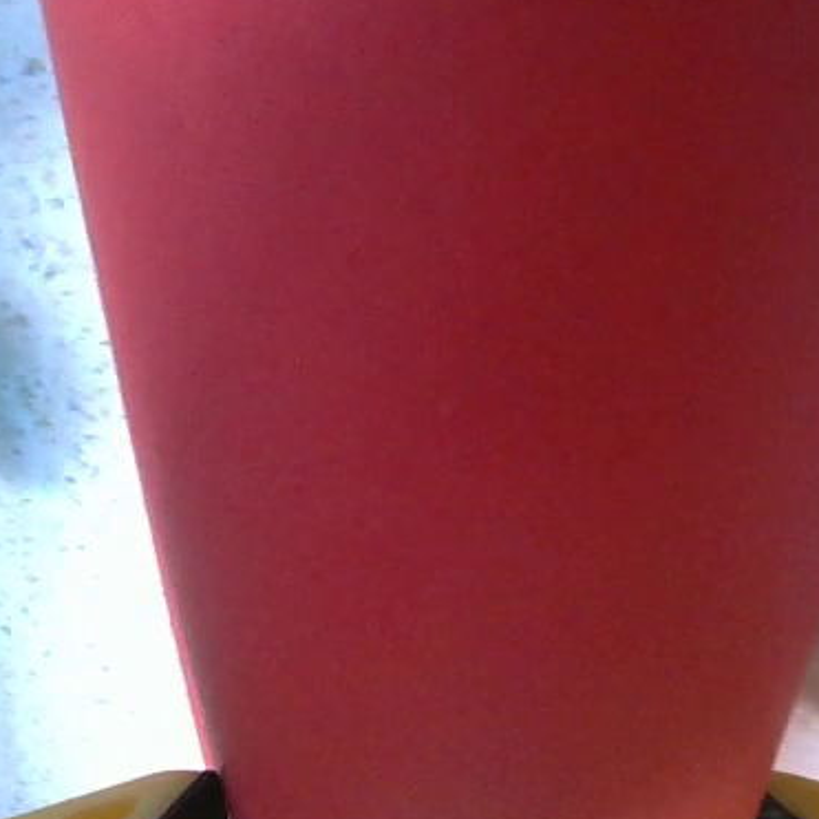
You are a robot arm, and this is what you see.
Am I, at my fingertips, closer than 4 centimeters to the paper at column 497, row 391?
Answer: No.
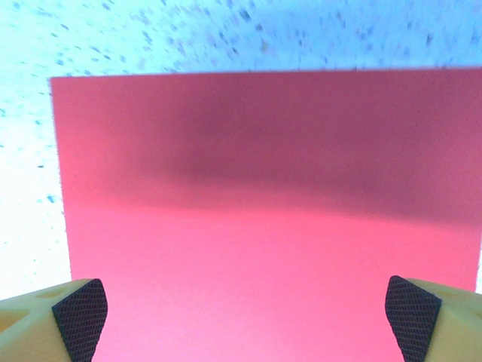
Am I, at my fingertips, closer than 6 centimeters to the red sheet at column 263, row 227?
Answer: Yes.
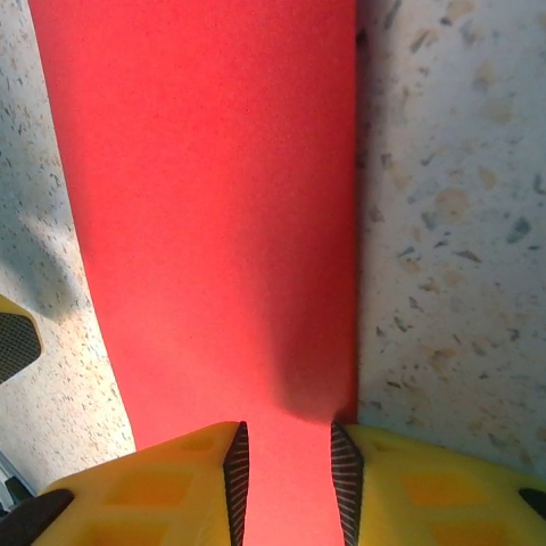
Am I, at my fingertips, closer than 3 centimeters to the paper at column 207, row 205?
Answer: No.
